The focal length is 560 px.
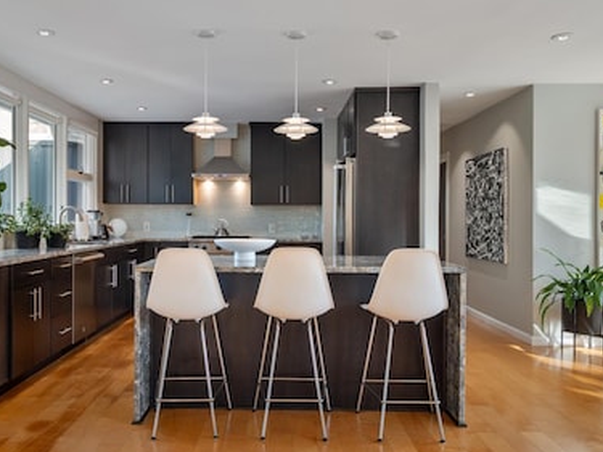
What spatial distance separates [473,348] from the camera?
5466 millimetres

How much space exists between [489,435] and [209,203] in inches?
211

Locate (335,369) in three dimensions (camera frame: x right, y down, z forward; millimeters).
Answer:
(212, 926, 3630)

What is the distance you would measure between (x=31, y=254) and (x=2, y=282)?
548 mm

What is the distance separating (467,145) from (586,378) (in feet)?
12.2

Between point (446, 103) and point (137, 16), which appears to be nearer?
point (137, 16)

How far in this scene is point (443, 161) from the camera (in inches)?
335

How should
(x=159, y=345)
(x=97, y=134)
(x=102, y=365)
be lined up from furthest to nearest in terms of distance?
(x=97, y=134) > (x=102, y=365) > (x=159, y=345)

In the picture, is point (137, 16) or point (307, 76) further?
point (307, 76)

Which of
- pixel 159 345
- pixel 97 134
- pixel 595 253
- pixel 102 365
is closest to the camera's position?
pixel 159 345

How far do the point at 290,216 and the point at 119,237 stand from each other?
2345mm

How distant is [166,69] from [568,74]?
12.0ft

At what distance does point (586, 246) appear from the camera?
564 centimetres

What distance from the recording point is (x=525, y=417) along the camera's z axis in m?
3.59

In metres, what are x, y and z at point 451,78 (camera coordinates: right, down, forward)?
(1.39, -1.39, 5.33)

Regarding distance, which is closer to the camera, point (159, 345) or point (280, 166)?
point (159, 345)

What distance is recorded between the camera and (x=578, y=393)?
4.12 metres

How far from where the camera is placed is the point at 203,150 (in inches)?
307

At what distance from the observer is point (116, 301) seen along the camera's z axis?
20.3ft

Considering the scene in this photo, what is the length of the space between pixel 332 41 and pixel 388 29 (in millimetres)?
443

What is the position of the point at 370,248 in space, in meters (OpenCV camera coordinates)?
(0.70, 0.23, 5.81)

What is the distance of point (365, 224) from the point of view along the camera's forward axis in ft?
18.9

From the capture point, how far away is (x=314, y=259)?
3.18 m
